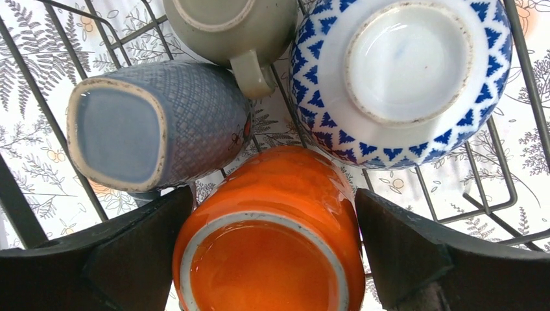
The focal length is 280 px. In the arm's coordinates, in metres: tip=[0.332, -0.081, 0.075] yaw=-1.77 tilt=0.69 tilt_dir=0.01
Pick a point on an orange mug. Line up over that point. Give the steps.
Orange mug: at (268, 249)
Spot straight below the gripper: (272, 193)
Offset right in the picture ~ 0.008 m
Offset up in the picture ~ -0.004 m
Picture right, in the arm's axes = (cos(yaw), sin(yaw)) = (cos(-1.77), sin(-1.77)) = (-0.198, -0.980)
Picture up, in the arm's axes = (-sin(yaw), cos(yaw)) = (0.980, -0.198)
Move = offset right * picture right + offset up * picture up = 0.008 * (-0.198, -0.980) + (-0.004) * (0.980, -0.198) = (-0.006, -0.007) m
Goal = tip + move = (0.332, -0.081) + (-0.006, -0.007) = (0.326, -0.088) m
Distance to move = sqrt((-0.006)**2 + (-0.007)**2) = 0.009 m
Lined up before moving (within 0.02 m)? 0.009 < 0.02, so yes
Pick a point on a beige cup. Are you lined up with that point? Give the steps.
Beige cup: at (237, 32)
Spot straight below the gripper: (272, 193)
Offset right in the picture ~ -0.013 m
Offset up in the picture ~ 0.078 m
Picture right, in the arm's axes = (cos(yaw), sin(yaw)) = (cos(-1.77), sin(-1.77)) = (-0.198, -0.980)
Picture up, in the arm's axes = (-sin(yaw), cos(yaw)) = (0.980, -0.198)
Move = offset right * picture right + offset up * picture up = -0.013 * (-0.198, -0.980) + 0.078 * (0.980, -0.198) = (0.079, -0.003) m
Goal = tip + move = (0.332, -0.081) + (0.079, -0.003) = (0.411, -0.084) m
Distance to move = sqrt(0.079**2 + (-0.003)**2) = 0.079 m
Lined up (within 0.02 m)? 0.079 >= 0.02, so no
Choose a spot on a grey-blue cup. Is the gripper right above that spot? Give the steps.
Grey-blue cup: at (159, 115)
Spot straight below the gripper: (272, 193)
Offset right in the picture ~ -0.030 m
Offset up in the picture ~ 0.043 m
Picture right, in the arm's axes = (cos(yaw), sin(yaw)) = (cos(-1.77), sin(-1.77)) = (-0.198, -0.980)
Picture up, in the arm's axes = (-sin(yaw), cos(yaw)) = (0.980, -0.198)
Move = offset right * picture right + offset up * picture up = -0.030 * (-0.198, -0.980) + 0.043 * (0.980, -0.198) = (0.048, 0.021) m
Goal = tip + move = (0.332, -0.081) + (0.048, 0.021) = (0.380, -0.060) m
Distance to move = sqrt(0.048**2 + 0.021**2) = 0.052 m
Lined up (within 0.02 m)? 0.052 >= 0.02, so no
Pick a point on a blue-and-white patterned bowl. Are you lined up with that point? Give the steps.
Blue-and-white patterned bowl: at (399, 63)
Spot straight below the gripper: (272, 193)
Offset right in the picture ~ 0.056 m
Offset up in the picture ~ 0.063 m
Picture right, in the arm's axes = (cos(yaw), sin(yaw)) = (cos(-1.77), sin(-1.77)) = (-0.198, -0.980)
Picture up, in the arm's axes = (-sin(yaw), cos(yaw)) = (0.980, -0.198)
Move = offset right * picture right + offset up * picture up = 0.056 * (-0.198, -0.980) + 0.063 * (0.980, -0.198) = (0.051, -0.067) m
Goal = tip + move = (0.332, -0.081) + (0.051, -0.067) = (0.383, -0.148) m
Distance to move = sqrt(0.051**2 + (-0.067)**2) = 0.084 m
Lined up (within 0.02 m)? 0.084 >= 0.02, so no
